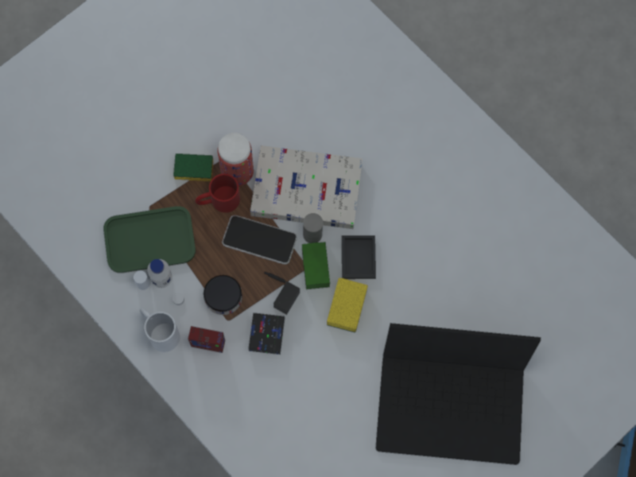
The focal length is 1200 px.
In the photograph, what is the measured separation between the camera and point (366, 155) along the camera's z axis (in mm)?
2776

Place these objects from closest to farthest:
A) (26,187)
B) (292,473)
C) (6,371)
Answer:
1. (292,473)
2. (26,187)
3. (6,371)

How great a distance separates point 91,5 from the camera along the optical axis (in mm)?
2881

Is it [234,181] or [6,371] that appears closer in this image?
[234,181]

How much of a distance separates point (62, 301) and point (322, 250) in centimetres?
110.6

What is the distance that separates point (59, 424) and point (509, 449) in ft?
4.551

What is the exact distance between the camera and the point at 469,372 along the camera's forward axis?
8.574ft

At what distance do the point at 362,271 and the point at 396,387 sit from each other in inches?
10.79

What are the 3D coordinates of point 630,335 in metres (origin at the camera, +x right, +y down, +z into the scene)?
(0.695, 0.215, 2.658)

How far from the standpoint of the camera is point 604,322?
266.5 centimetres

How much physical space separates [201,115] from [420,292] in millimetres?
657

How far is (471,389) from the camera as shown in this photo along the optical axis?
2602 mm

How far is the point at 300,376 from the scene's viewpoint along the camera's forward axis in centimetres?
261.8

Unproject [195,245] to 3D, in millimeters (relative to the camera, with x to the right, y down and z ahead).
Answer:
(-276, 15, 2702)

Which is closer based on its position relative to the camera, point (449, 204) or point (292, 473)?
point (292, 473)

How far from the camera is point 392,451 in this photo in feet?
8.400

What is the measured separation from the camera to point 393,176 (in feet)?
9.060
